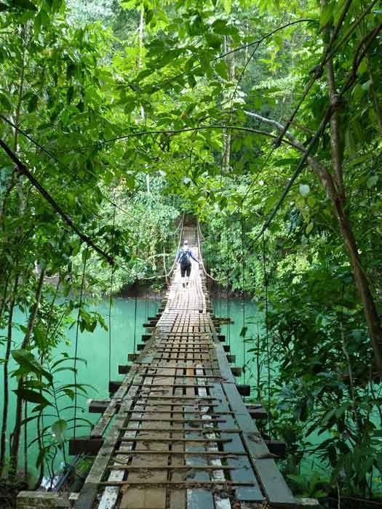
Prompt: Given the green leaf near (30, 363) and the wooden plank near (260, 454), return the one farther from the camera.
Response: the wooden plank

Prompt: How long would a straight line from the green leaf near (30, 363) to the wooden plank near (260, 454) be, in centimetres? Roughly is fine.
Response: 184 centimetres

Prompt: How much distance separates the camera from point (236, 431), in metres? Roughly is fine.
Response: 4.61 metres

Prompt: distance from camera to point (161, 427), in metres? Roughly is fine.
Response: 4.71 metres

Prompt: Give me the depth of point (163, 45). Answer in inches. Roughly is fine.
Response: 151 inches

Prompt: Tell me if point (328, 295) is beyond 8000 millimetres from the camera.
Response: no

